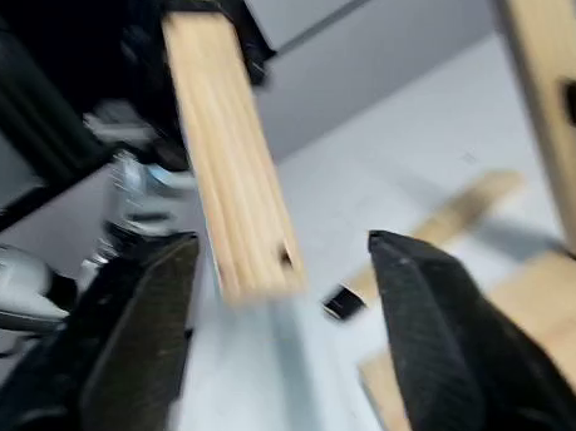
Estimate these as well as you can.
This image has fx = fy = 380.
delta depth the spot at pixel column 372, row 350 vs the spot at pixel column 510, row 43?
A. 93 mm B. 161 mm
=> A.
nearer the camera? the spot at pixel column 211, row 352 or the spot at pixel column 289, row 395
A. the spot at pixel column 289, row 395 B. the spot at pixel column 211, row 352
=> A.
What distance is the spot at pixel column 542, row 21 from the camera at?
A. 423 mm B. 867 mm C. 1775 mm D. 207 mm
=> D.
